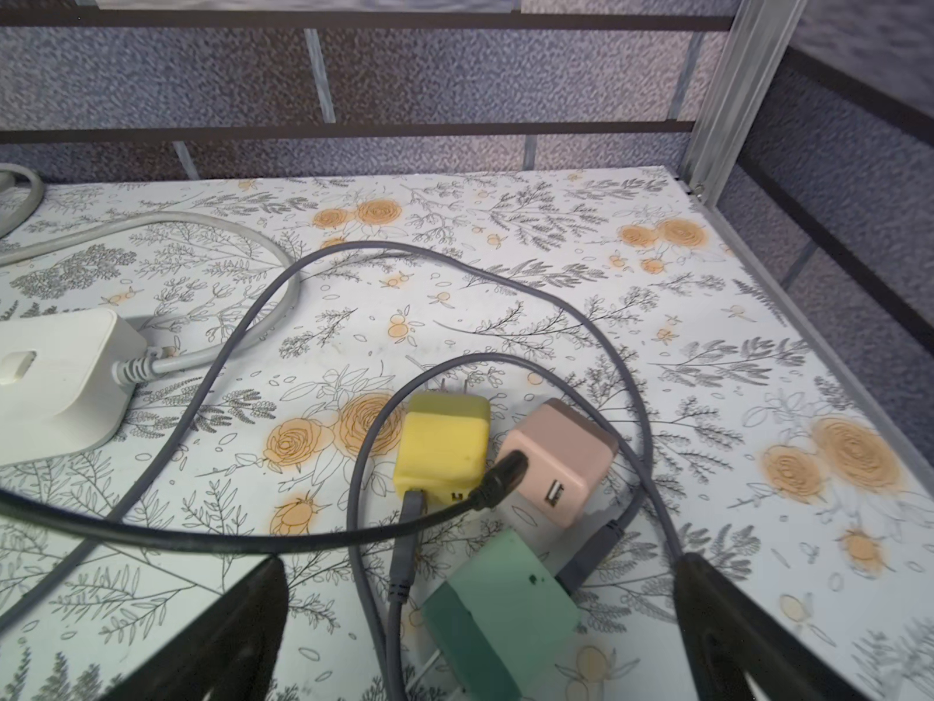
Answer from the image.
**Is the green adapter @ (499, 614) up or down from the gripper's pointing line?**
down

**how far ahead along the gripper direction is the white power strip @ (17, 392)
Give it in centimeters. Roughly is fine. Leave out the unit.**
9

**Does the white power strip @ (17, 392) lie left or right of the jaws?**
left

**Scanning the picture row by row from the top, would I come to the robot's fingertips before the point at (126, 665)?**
yes

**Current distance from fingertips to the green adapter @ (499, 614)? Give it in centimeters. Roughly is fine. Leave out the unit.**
6

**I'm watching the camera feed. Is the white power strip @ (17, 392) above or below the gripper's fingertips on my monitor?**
above

